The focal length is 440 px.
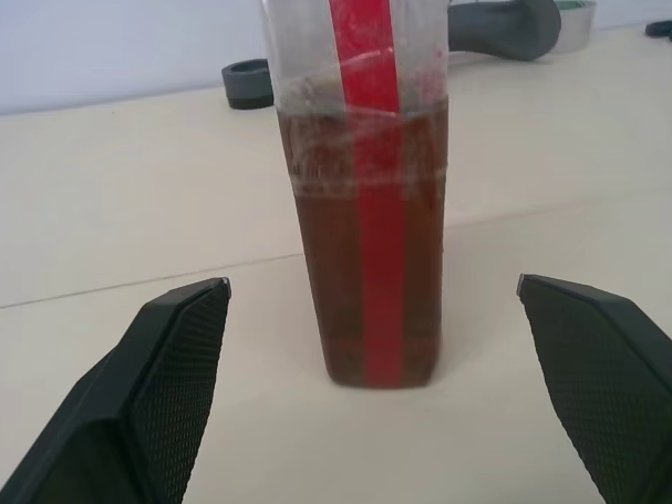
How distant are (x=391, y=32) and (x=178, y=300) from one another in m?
0.08

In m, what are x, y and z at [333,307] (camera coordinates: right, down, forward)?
(-0.001, 0.017, 0.138)

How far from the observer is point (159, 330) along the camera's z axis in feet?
0.23

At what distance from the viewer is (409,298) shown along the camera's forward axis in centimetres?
13.4

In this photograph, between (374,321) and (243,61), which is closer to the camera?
(374,321)

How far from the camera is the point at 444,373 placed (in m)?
0.15

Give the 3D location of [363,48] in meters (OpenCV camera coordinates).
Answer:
(0.007, -0.048, 0.103)

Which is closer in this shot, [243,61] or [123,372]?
[123,372]

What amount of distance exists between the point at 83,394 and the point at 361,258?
8.1cm

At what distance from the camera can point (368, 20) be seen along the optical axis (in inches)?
3.95

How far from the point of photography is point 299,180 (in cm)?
12.0

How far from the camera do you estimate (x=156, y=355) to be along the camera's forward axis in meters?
0.07

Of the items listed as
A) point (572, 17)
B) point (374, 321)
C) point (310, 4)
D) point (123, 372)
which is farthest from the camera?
point (572, 17)

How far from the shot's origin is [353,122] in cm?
11.1

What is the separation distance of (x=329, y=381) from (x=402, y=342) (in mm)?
33

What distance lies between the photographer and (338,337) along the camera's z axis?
14.4cm

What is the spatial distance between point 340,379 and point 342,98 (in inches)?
3.73
